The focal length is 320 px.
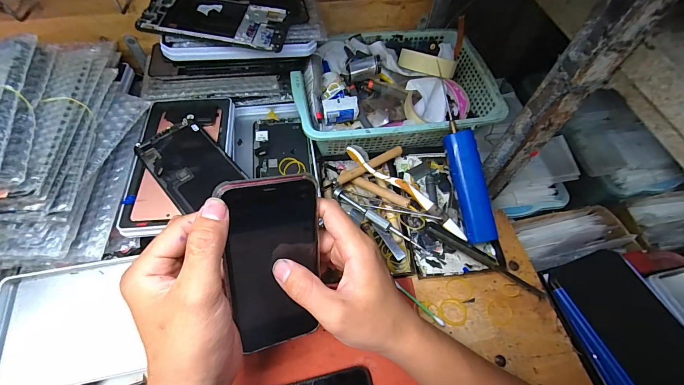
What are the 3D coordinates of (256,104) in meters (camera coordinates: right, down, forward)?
(-0.120, -0.123, 0.443)

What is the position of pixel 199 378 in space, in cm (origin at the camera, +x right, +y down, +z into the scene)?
(-8.6, 11.2, 19.1)

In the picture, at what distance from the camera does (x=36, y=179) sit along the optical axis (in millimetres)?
250

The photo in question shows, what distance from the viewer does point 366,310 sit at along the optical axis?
0.781 ft

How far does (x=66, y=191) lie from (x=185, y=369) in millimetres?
203

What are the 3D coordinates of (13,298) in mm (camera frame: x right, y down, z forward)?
(-301, 97, 290)

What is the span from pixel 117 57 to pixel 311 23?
255 millimetres

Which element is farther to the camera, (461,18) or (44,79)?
(461,18)

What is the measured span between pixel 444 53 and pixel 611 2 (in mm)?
283

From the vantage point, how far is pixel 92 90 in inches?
12.30

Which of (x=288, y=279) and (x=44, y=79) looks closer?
(x=288, y=279)

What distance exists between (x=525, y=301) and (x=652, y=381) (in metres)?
0.175

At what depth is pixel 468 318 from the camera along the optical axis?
34.5 cm

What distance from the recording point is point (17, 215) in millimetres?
259

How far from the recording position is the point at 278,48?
0.339 metres

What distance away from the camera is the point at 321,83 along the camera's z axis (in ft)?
1.454

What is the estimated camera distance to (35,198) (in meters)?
0.251

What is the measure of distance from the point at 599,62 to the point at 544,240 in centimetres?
31.9

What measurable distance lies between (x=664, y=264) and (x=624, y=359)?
0.130 m

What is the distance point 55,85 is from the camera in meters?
0.295

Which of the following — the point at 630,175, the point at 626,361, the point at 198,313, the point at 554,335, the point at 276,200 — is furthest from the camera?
the point at 630,175

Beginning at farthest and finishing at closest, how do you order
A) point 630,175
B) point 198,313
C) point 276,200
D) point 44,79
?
1. point 630,175
2. point 44,79
3. point 276,200
4. point 198,313
